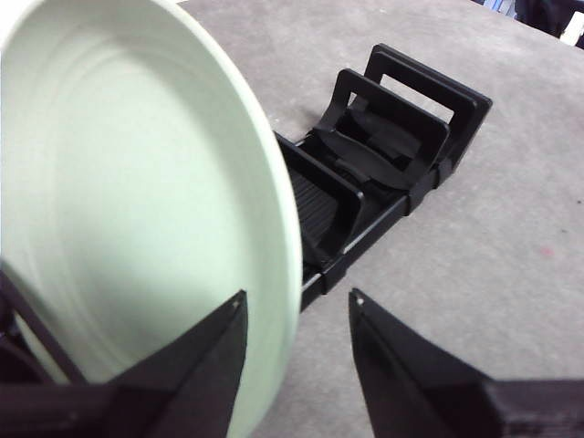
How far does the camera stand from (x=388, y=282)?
305 millimetres

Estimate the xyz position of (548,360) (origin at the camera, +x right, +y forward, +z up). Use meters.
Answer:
(0.168, 0.280, -0.095)

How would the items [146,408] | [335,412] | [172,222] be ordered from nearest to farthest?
[146,408]
[172,222]
[335,412]

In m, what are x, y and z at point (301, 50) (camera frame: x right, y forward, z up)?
(0.003, 0.520, 0.212)

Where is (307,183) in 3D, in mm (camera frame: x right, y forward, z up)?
(6, 328, 28)

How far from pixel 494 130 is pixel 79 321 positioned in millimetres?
436

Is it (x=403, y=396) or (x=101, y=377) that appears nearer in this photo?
(x=403, y=396)

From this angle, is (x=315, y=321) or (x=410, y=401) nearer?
(x=410, y=401)

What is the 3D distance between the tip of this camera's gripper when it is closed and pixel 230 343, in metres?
0.03

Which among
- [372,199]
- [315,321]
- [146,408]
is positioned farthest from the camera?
[372,199]

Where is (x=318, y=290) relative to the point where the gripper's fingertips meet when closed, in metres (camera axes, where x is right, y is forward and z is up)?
(0.014, 0.151, -0.022)

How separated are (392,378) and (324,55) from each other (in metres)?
0.49

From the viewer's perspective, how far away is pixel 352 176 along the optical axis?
358mm

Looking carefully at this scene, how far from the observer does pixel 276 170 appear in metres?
0.12

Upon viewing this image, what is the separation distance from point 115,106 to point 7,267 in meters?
0.10

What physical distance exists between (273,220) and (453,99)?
0.28 meters

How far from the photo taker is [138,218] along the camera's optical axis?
190mm

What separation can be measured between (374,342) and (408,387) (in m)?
0.02

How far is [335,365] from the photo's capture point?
10.20 inches

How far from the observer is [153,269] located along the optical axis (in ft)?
0.62

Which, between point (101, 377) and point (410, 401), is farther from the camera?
point (101, 377)

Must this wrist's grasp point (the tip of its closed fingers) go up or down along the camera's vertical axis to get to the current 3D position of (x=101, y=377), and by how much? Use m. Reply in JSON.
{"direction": "down", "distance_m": 0.049}

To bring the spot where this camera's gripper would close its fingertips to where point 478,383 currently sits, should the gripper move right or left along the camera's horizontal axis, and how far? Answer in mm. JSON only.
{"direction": "right", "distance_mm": 25}

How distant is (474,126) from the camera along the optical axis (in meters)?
0.36

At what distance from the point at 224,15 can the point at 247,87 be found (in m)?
0.49

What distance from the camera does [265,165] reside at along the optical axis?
0.415ft

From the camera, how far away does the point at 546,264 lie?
337mm
